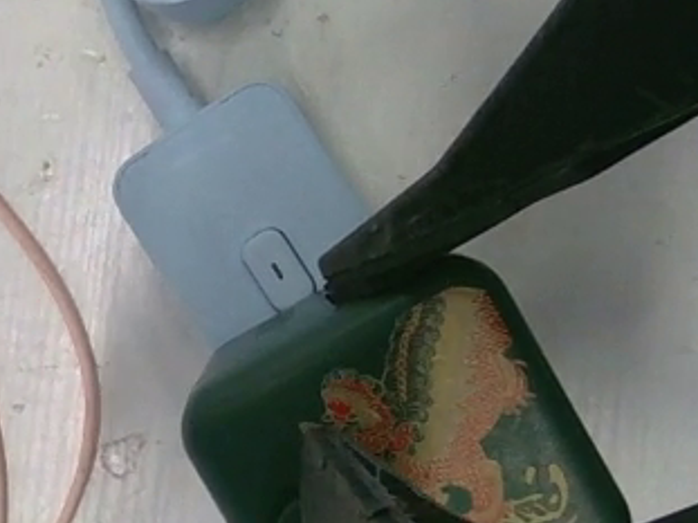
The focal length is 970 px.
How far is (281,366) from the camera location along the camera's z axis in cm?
15.3

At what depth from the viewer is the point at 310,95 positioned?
235 mm

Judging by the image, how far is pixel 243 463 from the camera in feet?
0.50

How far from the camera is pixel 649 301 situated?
243 mm

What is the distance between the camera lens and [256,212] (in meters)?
0.21

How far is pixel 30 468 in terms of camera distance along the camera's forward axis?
9.20 inches

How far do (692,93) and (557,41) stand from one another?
0.01 metres

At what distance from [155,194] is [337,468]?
0.327ft

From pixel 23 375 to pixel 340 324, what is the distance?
0.371ft

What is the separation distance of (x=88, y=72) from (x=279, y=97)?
2.11 inches

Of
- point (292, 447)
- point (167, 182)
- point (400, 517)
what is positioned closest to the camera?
point (400, 517)

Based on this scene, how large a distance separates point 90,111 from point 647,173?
0.427 feet

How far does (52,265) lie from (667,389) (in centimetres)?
14.9

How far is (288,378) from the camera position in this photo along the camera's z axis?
152mm

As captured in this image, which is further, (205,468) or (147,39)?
(147,39)

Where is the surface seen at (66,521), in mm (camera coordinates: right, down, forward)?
(-71, 66, 234)

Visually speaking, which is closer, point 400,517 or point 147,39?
point 400,517

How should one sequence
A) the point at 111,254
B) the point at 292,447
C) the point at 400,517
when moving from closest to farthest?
the point at 400,517
the point at 292,447
the point at 111,254

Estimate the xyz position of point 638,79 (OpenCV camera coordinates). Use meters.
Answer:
(0.027, -0.017, 0.103)

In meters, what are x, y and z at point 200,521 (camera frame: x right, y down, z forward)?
(-0.037, 0.065, 0.238)

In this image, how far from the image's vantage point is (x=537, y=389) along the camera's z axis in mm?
155

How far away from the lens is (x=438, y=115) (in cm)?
23.7
